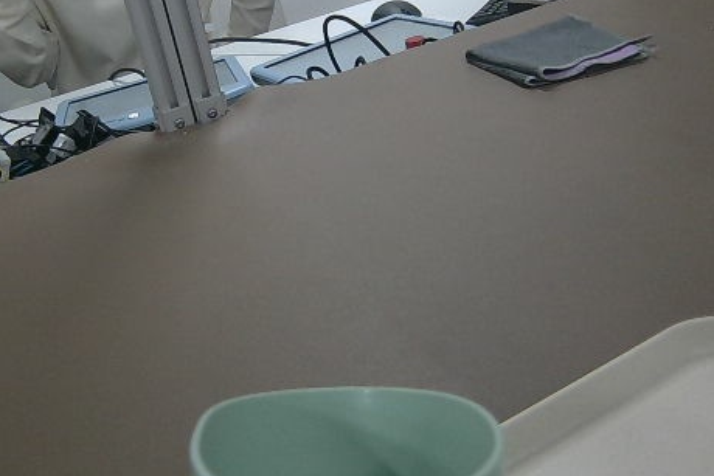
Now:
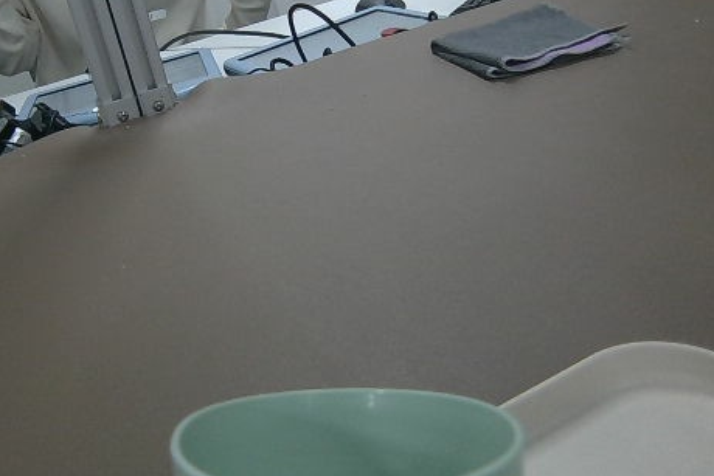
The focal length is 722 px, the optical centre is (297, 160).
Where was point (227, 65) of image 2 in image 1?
[255, 73]
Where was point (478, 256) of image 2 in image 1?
[545, 247]
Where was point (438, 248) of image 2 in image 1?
[507, 241]
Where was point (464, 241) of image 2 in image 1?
[530, 234]
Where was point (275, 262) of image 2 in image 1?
[357, 255]
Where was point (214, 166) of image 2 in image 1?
[279, 169]
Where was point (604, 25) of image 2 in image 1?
[630, 36]
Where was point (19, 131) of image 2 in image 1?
[62, 136]
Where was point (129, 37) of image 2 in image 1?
[187, 49]
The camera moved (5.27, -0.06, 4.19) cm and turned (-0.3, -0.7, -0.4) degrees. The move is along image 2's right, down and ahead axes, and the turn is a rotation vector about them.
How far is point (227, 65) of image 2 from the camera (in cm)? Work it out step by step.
Same point in image 1: (255, 73)
Lens distortion: small
Without the rotation = (255, 73) rotated by (0.3, 0.7, 0.4) degrees = (264, 69)
Parallax in x = 264 - 227 = 37 px
Pixels from centre = 264 - 297 = -33 px
Depth = (focal length * move right - pixels from centre * move ahead) / parallax = (722 * 5.27 - (-33) * 4.19) / 37 = (3804.94 - (-138.27)) / 37 = 3943.21 / 37 = 106.6 cm
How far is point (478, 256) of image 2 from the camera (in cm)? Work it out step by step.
Same point in image 1: (545, 247)
Lens distortion: small
Without the rotation = (545, 247) rotated by (0.3, 0.7, 0.4) degrees = (554, 245)
Parallax in x = 554 - 478 = 76 px
Pixels from centre = 554 - 297 = 257 px
Depth = (focal length * move right - pixels from centre * move ahead) / parallax = (722 * 5.27 - 257 * 4.19) / 76 = (3804.94 - 1076.83) / 76 = 2728.11 / 76 = 35.9 cm
